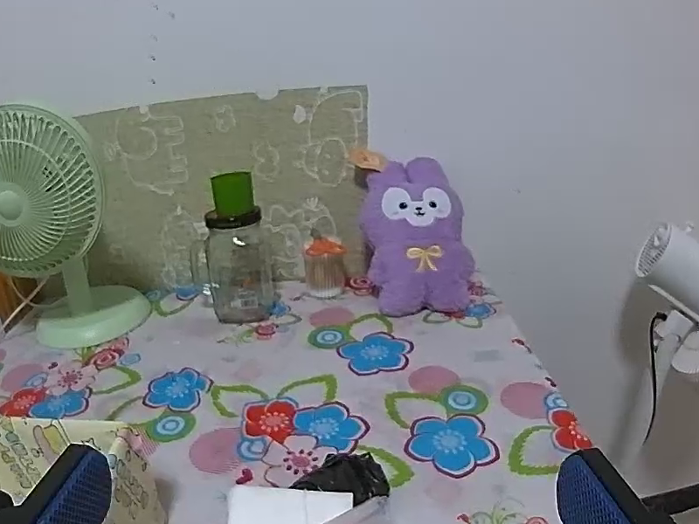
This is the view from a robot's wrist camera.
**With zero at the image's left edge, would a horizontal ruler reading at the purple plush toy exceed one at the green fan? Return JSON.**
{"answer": "yes"}

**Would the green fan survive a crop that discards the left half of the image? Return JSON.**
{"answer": "no"}

